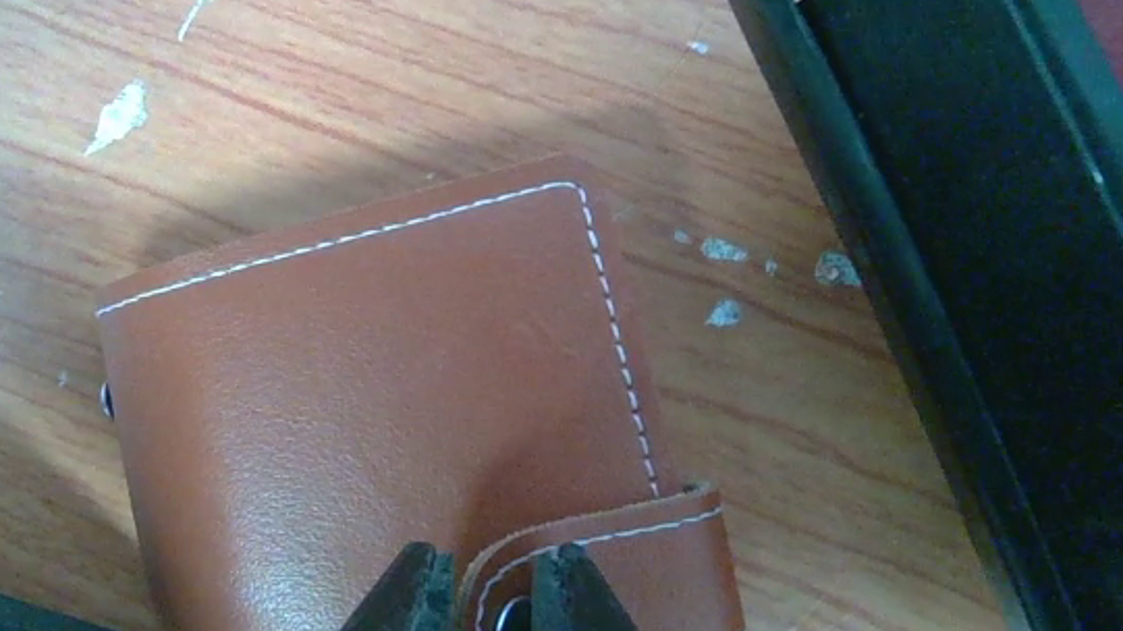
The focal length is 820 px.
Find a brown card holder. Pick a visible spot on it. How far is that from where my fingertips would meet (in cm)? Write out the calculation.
Where the fingertips would meet: at (499, 578), depth ≈ 9.6 cm
Brown card holder: at (360, 382), depth ≈ 11.6 cm
Forward = object depth − fingertip depth = 11.6 − 9.6 = 2.0 cm
Right of the fingertips ≈ -2.0 cm
Down from the fingertips ≈ -2.1 cm
Total distance = √(forward² + right² + down²) = √(2.0² + (-2.0)² + (-2.1)²) = 3.5 cm
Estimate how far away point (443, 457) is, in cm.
11.5
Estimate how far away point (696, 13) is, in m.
0.12
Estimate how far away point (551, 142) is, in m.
0.12
